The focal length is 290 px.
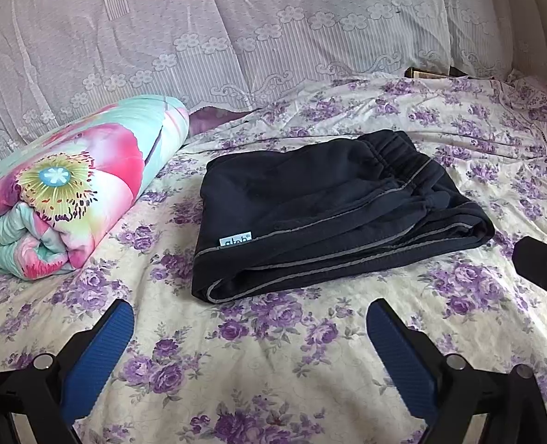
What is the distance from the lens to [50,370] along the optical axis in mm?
54

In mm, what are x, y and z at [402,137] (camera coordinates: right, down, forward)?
(150, -96, 293)

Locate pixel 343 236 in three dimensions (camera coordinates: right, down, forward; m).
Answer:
(0.053, 0.011, 0.211)

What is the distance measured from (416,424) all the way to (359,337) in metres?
0.07

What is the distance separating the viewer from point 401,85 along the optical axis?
445 millimetres

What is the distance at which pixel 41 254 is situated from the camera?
0.684 feet

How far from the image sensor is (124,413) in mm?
121

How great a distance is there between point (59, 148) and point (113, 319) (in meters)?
0.28

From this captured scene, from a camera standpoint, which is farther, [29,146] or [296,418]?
[29,146]

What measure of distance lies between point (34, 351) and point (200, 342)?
131 millimetres

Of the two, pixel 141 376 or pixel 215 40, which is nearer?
pixel 141 376

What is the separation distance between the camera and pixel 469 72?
1.517 feet

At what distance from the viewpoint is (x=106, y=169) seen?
271 mm

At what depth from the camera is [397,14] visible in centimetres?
40.9

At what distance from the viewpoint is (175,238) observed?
275mm

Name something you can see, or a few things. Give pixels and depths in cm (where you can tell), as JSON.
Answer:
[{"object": "floral bed sheet", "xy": [252, 382], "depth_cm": 14.3}, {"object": "rolled floral quilt", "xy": [61, 188], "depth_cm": 21.0}, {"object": "white lace curtain", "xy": [205, 13]}]

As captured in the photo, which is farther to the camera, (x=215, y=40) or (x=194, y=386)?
(x=215, y=40)

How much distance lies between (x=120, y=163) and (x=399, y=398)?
346 mm
